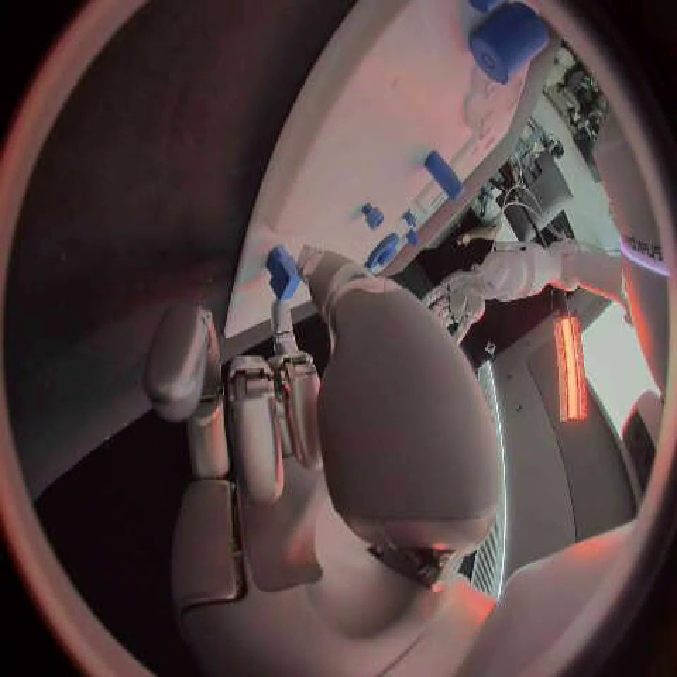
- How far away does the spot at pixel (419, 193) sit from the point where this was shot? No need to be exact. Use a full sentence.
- The estimated depth of the spot at pixel (419, 193) from the camera is 21 centimetres.
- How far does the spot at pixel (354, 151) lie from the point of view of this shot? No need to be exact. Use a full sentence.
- The range from the camera to the spot at pixel (354, 151) is 7 centimetres.
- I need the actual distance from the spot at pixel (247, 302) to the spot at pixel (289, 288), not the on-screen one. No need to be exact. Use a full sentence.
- Measured point to point, the spot at pixel (247, 302) and the spot at pixel (289, 288) are 5 centimetres apart.
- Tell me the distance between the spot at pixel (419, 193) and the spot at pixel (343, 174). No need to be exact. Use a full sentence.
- The segment joining the spot at pixel (419, 193) and the spot at pixel (343, 174) has a length of 19 centimetres.
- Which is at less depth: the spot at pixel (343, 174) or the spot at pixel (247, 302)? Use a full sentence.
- Of the spot at pixel (343, 174) and the spot at pixel (247, 302), the camera is closer to the spot at pixel (343, 174).
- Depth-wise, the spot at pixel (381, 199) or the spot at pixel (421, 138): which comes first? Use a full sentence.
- In the depth comparison of the spot at pixel (381, 199) and the spot at pixel (421, 138), the closer one is the spot at pixel (421, 138).
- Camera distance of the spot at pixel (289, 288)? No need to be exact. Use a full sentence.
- The distance from the camera to the spot at pixel (289, 288) comes out to 12 centimetres.
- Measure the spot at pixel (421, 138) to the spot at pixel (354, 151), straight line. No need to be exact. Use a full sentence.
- The spot at pixel (421, 138) and the spot at pixel (354, 151) are 6 centimetres apart.
